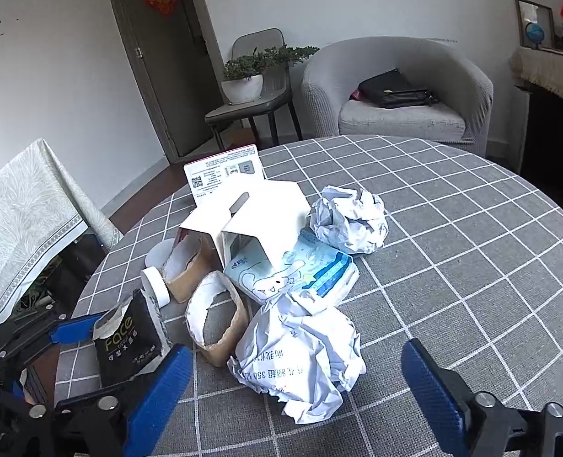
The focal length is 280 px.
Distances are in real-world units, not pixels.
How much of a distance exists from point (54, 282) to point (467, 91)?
1881 millimetres

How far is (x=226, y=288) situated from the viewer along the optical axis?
0.622 ft

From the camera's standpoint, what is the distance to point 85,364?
0.530ft

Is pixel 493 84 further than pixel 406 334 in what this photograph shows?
Yes

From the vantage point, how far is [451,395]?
0.062 m

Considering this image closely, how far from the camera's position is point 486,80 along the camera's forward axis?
677 millimetres

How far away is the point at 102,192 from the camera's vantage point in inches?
71.58

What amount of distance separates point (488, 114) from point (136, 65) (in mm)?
2438

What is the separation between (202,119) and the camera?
8.426 feet

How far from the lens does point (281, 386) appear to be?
0.100 metres

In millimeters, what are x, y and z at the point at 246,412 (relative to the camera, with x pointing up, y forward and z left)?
(-90, 117, 19)

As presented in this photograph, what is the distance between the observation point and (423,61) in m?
1.015

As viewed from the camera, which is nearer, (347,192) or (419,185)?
(347,192)

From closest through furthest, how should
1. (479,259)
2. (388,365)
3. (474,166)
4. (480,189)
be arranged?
(388,365)
(479,259)
(480,189)
(474,166)

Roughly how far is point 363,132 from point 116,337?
988mm

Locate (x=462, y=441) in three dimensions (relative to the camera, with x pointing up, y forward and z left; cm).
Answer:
(-5.6, 4.7, -4.9)

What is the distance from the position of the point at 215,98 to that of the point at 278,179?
2.787 meters

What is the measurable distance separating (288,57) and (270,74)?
0.191m

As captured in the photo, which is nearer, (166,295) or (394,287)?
(394,287)

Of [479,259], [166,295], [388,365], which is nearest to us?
[388,365]

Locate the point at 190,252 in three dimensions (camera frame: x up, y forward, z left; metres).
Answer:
(-0.019, 0.220, 0.074)

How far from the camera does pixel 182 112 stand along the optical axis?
2367 mm

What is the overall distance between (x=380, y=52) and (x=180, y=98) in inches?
73.18
